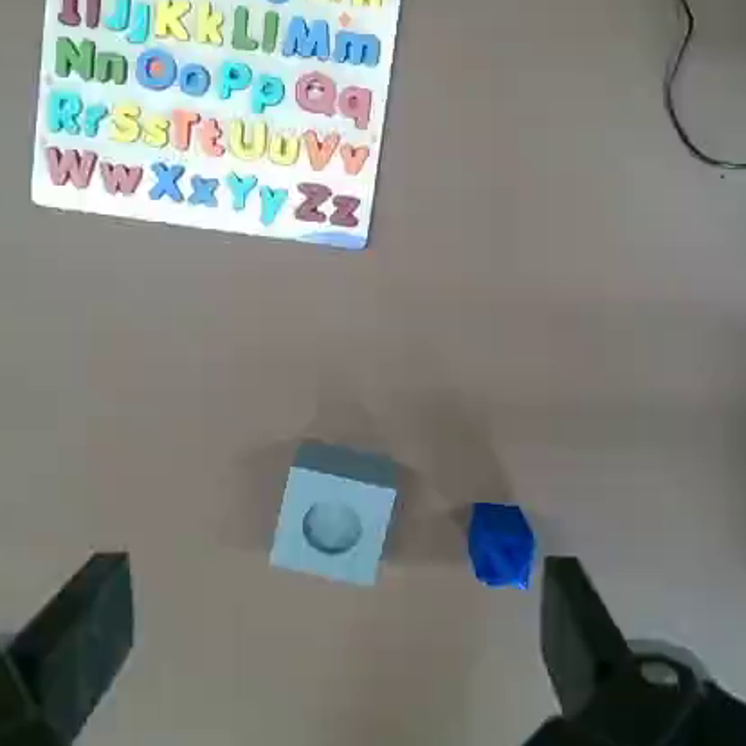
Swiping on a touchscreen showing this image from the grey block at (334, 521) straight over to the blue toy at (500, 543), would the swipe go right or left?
right
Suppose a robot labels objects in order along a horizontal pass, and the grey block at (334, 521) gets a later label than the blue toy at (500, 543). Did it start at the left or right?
right
